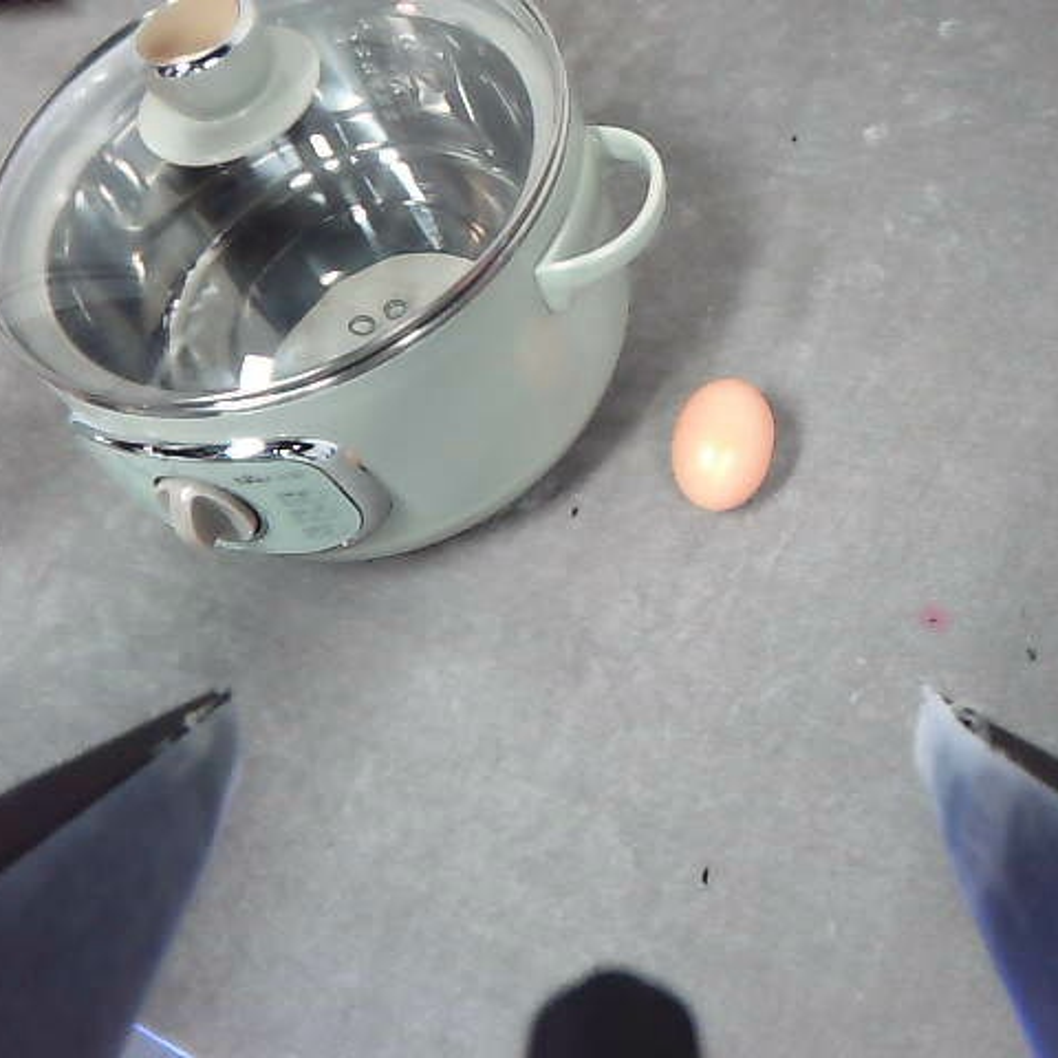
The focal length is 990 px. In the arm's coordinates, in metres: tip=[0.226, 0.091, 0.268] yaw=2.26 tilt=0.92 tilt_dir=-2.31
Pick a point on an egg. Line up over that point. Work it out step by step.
Egg: at (726, 444)
Where the gripper would land: (719, 968)
Gap right in the picture ~ 0.016 m
Gap up in the picture ~ 0.190 m
Picture right, in the arm's axes = (cos(yaw), sin(yaw)) = (cos(2.26), sin(2.26)) = (-0.636, 0.772)
Picture up, in the arm's axes = (-sin(yaw), cos(yaw)) = (-0.772, -0.636)
Move = gap right * picture right + gap up * picture up = 0.016 * (-0.636, 0.772) + 0.190 * (-0.772, -0.636) = (-0.157, -0.108) m
New position = tip + move = (0.226, 0.091) + (-0.157, -0.108) = (0.069, -0.017) m
Distance to move = sqrt((-0.157)**2 + (-0.108)**2) = 0.191 m
Lined up already (within 0.02 m)? 0.191 >= 0.02, so no
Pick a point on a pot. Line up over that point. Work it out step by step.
Pot: at (452, 419)
Where the gripper would land: (719, 968)
Gap right in the picture ~ -0.082 m
Gap up in the picture ~ 0.174 m
Picture right, in the arm's axes = (cos(yaw), sin(yaw)) = (cos(2.26), sin(2.26)) = (-0.636, 0.772)
Picture up, in the arm's axes = (-sin(yaw), cos(yaw)) = (-0.772, -0.636)
Move = gap right * picture right + gap up * picture up = -0.082 * (-0.636, 0.772) + 0.174 * (-0.772, -0.636) = (-0.082, -0.174) m
New position = tip + move = (0.226, 0.091) + (-0.082, -0.174) = (0.144, -0.083) m
Distance to move = sqrt((-0.082)**2 + (-0.174)**2) = 0.192 m
Lined up already (within 0.02 m)? 0.192 >= 0.02, so no
